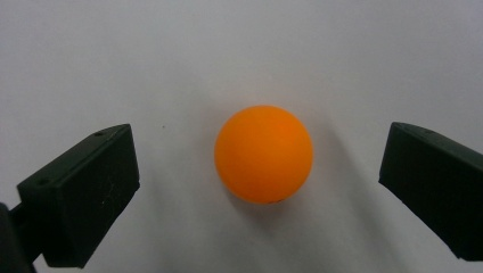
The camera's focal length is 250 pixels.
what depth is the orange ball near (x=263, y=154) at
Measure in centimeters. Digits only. 8.8
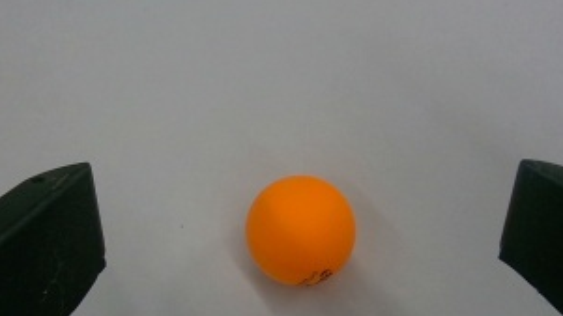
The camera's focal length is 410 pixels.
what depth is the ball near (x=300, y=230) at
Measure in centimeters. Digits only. 13.4
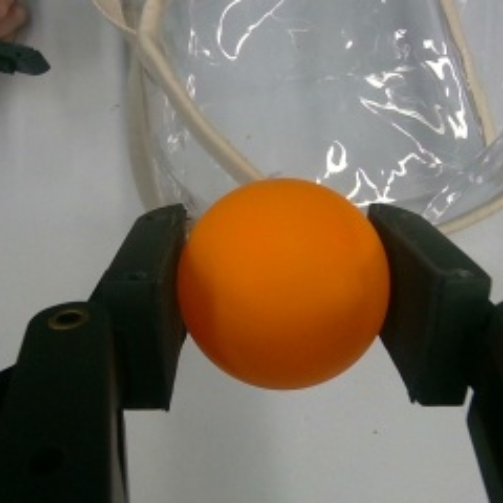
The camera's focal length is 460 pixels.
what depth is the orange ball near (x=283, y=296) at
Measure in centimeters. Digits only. 8.5
